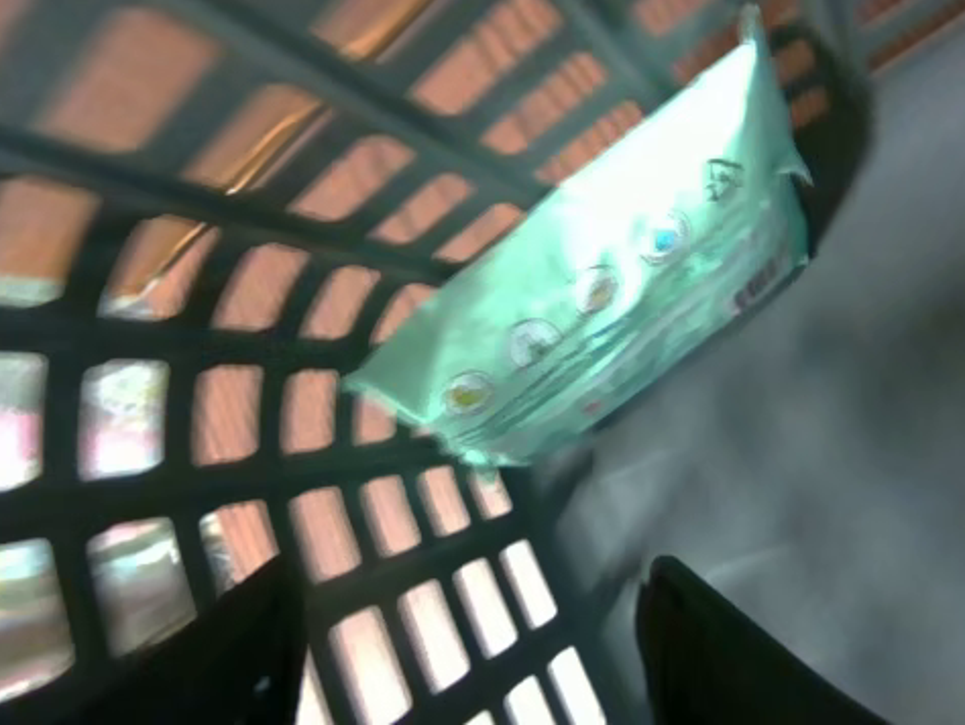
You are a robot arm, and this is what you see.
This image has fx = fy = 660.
Q: Estimate depth: the pale teal foil packet. Report lengths in mm.
A: 138 millimeters.
Q: Measure longest side of the pale teal foil packet. Report lengths in mm.
A: 103 millimeters.
